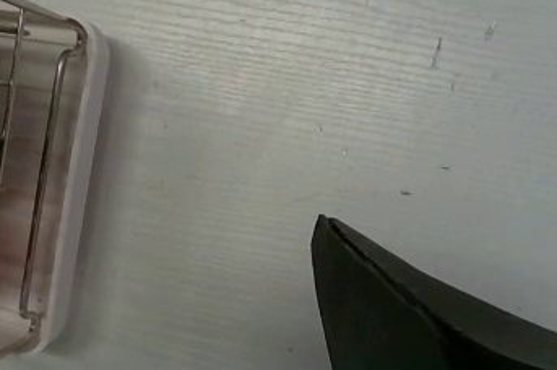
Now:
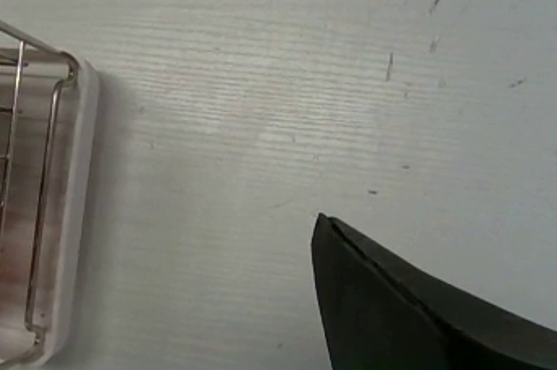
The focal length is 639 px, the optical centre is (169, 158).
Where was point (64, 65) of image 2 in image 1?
[71, 32]
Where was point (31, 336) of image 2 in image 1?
[26, 323]
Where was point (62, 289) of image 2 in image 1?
[61, 275]
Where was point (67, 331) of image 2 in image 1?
[65, 318]
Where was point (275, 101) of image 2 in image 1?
[304, 84]
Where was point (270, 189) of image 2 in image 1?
[291, 181]
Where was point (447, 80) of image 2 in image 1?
[501, 73]
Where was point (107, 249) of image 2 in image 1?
[112, 232]
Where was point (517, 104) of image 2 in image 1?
out of view
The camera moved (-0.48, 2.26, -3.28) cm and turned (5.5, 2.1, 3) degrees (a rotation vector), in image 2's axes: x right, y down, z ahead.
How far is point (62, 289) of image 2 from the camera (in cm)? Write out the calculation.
Match in image 1: (61, 275)
Lens distortion: small
Corrected for the turn = (61, 275) rotated by (-5.5, -2.1, -3) degrees = (42, 347)
Parallax in y = 347 − 289 = 58 px
Pixels from centre = 347 − 158 = 189 px
Depth = (focal length × move down − pixels from centre × move ahead) / parallax = (639 × 2.26 − 189 × (-3.28)) / 58 = (1444.14 − (-619.92)) / 58 = 2064.06 / 58 = 35.6 cm
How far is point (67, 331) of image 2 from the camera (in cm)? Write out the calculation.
Match in image 1: (65, 318)
Lens distortion: small
Corrected for the turn = (65, 318) rotated by (-5.5, -2.1, -3) degrees = (48, 392)
Parallax in y = 392 − 331 = 61 px
Pixels from centre = 392 − 158 = 234 px
Depth = (focal length × move down − pixels from centre × move ahead) / parallax = (639 × 2.26 − 234 × (-3.28)) / 61 = (1444.14 − (-767.52)) / 61 = 2211.66 / 61 = 36.3 cm
